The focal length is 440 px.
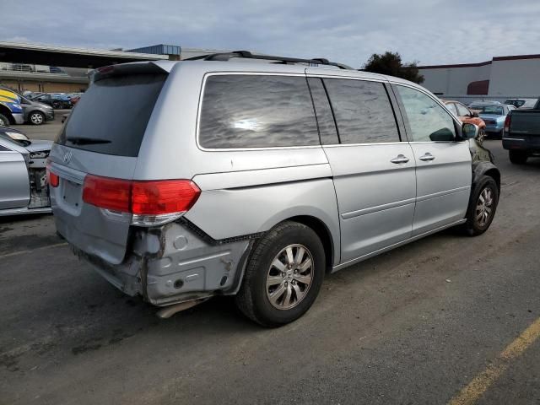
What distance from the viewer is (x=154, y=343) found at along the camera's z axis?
10.2ft

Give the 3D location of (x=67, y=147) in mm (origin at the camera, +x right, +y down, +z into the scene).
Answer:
(-1510, -413, 3287)

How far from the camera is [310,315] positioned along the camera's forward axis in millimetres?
3477

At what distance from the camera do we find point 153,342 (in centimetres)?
314

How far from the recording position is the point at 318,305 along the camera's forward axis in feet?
12.0

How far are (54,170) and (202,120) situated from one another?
4.69 feet

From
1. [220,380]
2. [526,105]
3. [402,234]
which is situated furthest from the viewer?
[526,105]

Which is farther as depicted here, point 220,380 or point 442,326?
point 442,326

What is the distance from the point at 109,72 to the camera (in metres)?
3.21

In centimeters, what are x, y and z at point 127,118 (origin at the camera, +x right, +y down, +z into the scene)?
(-92, -54, 284)

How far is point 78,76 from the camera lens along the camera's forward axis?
71.4 m

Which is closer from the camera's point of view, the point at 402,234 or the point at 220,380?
the point at 220,380

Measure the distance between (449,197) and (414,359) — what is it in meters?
2.26

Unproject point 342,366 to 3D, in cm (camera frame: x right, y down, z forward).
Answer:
(47, 105, 282)

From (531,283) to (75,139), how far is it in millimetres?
4132

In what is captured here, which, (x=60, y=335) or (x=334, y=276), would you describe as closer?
(x=60, y=335)

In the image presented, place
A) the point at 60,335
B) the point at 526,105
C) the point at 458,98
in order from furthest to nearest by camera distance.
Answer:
the point at 458,98 → the point at 526,105 → the point at 60,335

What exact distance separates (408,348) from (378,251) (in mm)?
1097

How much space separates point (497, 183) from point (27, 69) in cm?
9001

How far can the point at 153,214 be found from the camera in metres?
2.53

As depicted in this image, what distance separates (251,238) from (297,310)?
2.63 ft

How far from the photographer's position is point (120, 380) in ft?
8.86

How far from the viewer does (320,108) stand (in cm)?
343
